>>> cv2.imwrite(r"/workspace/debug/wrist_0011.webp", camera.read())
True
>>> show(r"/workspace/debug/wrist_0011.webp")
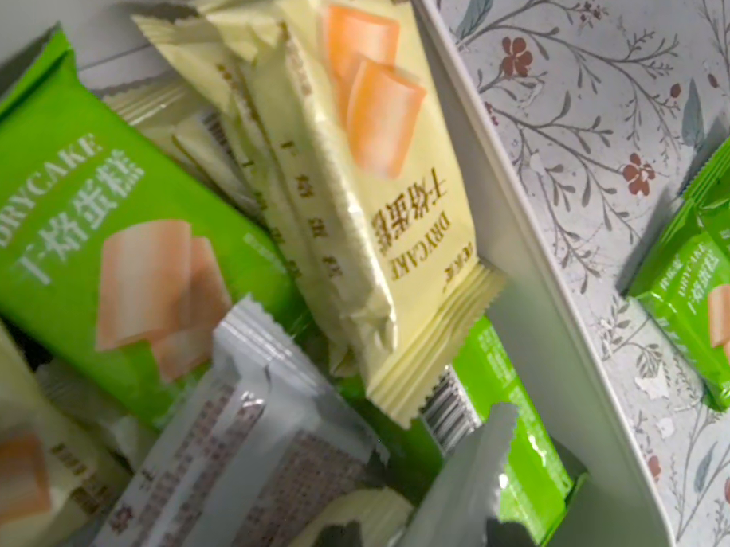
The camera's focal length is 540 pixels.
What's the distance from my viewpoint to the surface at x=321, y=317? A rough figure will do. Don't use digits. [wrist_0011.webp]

Twelve centimetres.

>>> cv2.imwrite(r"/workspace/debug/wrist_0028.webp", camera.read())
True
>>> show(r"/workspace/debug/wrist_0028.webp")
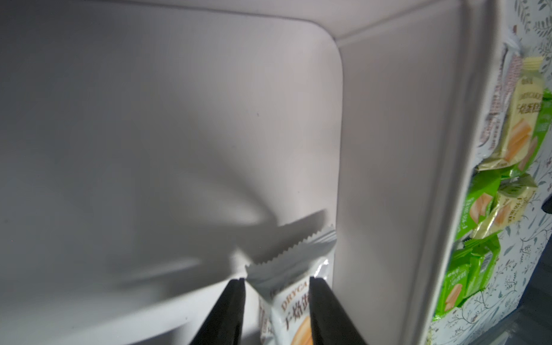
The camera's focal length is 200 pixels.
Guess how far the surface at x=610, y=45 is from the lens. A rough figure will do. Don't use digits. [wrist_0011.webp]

Twenty-two centimetres.

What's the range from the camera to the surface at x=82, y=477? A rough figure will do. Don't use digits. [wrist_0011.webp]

Eleven centimetres.

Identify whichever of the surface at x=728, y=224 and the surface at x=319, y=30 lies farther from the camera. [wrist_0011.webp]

The surface at x=728, y=224.

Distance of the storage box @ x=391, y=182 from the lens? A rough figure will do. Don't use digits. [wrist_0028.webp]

Eight centimetres.

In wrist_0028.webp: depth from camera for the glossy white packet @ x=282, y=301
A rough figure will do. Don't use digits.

Ten centimetres.

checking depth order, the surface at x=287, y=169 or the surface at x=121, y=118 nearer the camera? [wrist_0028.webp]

The surface at x=121, y=118.

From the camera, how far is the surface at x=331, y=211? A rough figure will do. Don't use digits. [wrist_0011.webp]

Ten centimetres.

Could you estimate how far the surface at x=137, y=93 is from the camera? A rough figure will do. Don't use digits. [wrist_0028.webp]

Seven centimetres.

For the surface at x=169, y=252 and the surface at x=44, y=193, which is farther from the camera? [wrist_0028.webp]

The surface at x=169, y=252.

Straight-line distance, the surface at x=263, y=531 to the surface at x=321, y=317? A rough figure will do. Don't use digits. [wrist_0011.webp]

Four centimetres.

